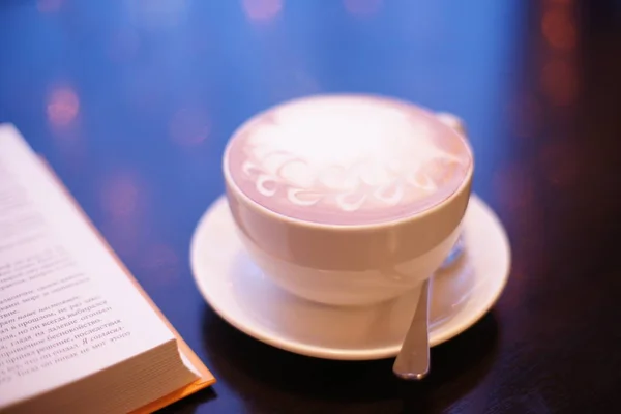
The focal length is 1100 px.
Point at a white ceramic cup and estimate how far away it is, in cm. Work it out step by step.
Position in the image: (349, 247)
Opposite edges: (247, 252), (456, 239)
Apparent size = √((456 − 247)² + (252 − 239)²) = 209 px
Real size ≈ 9.2 cm
Distance = focal length × real size / apparent size = 1100 × 9.2 / 209 = 48.4 cm
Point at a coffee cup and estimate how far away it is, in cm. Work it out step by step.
Position in the image: (349, 194)
Opposite edges: (227, 196), (469, 194)
Apparent size = √((469 − 227)² + (196 − 194)²) = 242 px
Real size ≈ 11.0 cm
Distance = focal length × real size / apparent size = 1100 × 11.0 / 242 = 50.0 cm
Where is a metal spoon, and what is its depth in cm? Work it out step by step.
Position in the image: (420, 330)
Opposite edges: (404, 379), (460, 236)
Apparent size = √((460 − 404)² + (379 − 236)²) = 154 px
Real size ≈ 6.7 cm
Distance = focal length × real size / apparent size = 1100 × 6.7 / 154 = 47.9 cm
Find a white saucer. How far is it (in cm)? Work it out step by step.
Position in the image: (346, 323)
Opposite edges: (203, 295), (501, 289)
Apparent size = √((501 − 203)² + (295 − 289)²) = 298 px
Real size ≈ 14.2 cm
Distance = focal length × real size / apparent size = 1100 × 14.2 / 298 = 52.4 cm
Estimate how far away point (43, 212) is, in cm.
54.1
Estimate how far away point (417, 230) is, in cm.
47.9
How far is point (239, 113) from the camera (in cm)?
69.4
